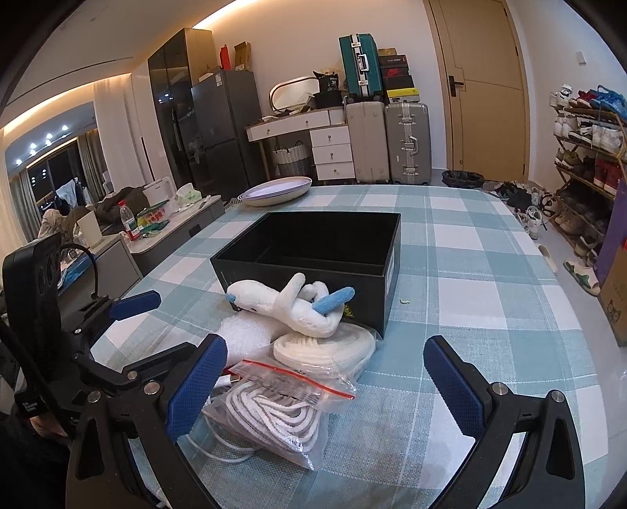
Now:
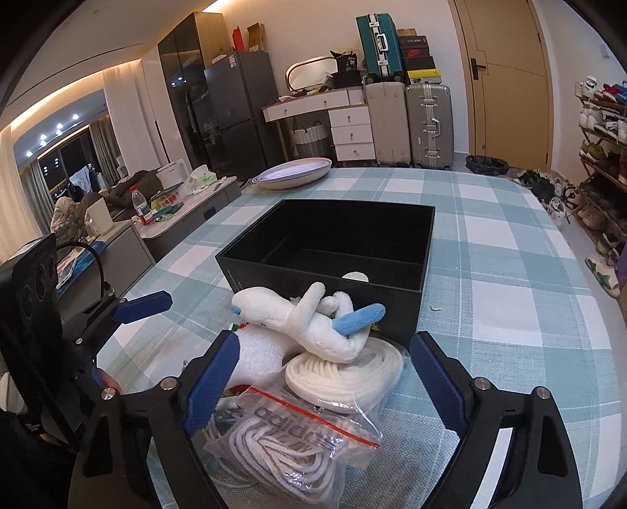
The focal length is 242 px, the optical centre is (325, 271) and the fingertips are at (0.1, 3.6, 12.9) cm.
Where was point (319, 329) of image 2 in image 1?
[301, 309]
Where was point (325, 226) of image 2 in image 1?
[305, 235]
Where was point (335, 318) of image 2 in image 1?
[314, 302]
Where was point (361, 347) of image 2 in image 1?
[336, 323]
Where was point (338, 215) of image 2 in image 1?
[317, 224]
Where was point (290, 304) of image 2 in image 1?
[276, 291]
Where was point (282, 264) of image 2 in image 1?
[269, 263]
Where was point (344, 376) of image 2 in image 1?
[323, 347]
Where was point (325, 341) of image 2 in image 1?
[306, 318]
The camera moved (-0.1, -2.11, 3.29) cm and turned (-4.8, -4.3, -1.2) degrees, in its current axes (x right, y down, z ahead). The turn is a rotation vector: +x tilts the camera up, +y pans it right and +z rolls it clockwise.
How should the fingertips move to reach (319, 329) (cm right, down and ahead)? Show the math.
Same point in image 1: (301, 309)
Lens distortion: small
With the camera's turn undone = (301, 309) rotated by (4.8, 4.3, 1.2) degrees = (319, 288)
Shift in y = 288 − 329 = -41 px
Pixels from centre = 288 − 271 = 17 px
Depth = (focal length × move down − pixels from centre × move ahead) ÷ shift = (242 × (-2.11) − 17 × 3.29) ÷ (-41) = (-510.62 − 55.93) ÷ (-41) = -566.55 ÷ (-41) = 13.8 cm
Right of the camera = (x − centre x) × depth ÷ focal length = (319 − 325) × 13.8 ÷ 242 = -0.3 cm
Down from the camera = (y − centre y) × depth ÷ focal length = (329 − 271) × 13.8 ÷ 242 = 3.3 cm
Offset = (right, down, depth) − fingertips = (-0.3, 3.3, 13.8) − (0.1, 3.6, 12.9) = (-0.4, -0.3, 0.9) cm
Between the fingers? maybe
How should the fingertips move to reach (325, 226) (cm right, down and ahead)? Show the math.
Same point in image 1: (305, 235)
Lens distortion: small
With the camera's turn undone = (305, 235) rotated by (4.8, 4.3, 1.2) degrees = (324, 214)
Shift in y = 214 − 226 = -12 px
Pixels from centre = 214 − 271 = -57 px
Depth = (focal length × move down − pixels from centre × move ahead) ÷ shift = (242 × (-2.11) − (-57) × 3.29) ÷ (-12) = (-510.62 − (-187.53)) ÷ (-12) = -323.09 ÷ (-12) = 26.9 cm
Right of the camera = (x − centre x) × depth ÷ focal length = (325 − 325) × 26.9 ÷ 242 = 0.0 cm
Down from the camera = (y − centre y) × depth ÷ focal length = (226 − 271) × 26.9 ÷ 242 = -5.0 cm
Offset = (right, down, depth) − fingertips = (0.0, -5.0, 26.9) − (0.1, 3.6, 12.9) = (-0.1, -8.6, 14.0) cm
Between the fingers? no
